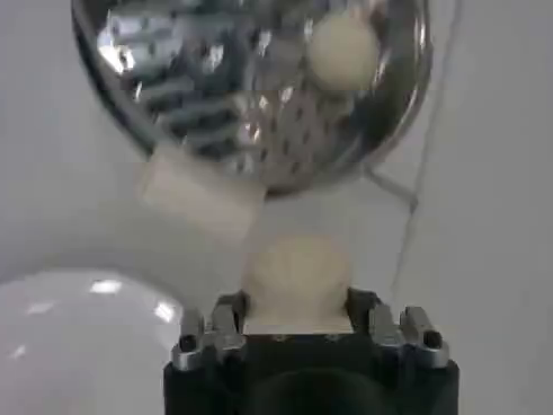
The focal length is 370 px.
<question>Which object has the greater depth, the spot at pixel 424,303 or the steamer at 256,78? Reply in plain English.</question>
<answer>Between the spot at pixel 424,303 and the steamer at 256,78, the more distant from the lens is the spot at pixel 424,303.</answer>
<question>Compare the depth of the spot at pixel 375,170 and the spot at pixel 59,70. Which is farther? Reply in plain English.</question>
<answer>Of the spot at pixel 375,170 and the spot at pixel 59,70, the more distant from the viewpoint is the spot at pixel 375,170.</answer>
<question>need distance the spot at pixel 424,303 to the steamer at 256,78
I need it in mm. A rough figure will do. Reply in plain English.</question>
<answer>The real-world distance between the spot at pixel 424,303 and the steamer at 256,78 is approximately 429 mm.</answer>
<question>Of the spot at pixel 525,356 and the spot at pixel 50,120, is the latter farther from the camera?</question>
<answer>No.</answer>
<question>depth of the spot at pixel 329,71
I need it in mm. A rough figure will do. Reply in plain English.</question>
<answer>Measured from the camera, the spot at pixel 329,71 is 346 mm away.</answer>
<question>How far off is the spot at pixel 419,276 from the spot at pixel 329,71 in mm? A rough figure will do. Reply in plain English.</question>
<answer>Between the spot at pixel 329,71 and the spot at pixel 419,276, the distance is 366 mm.</answer>
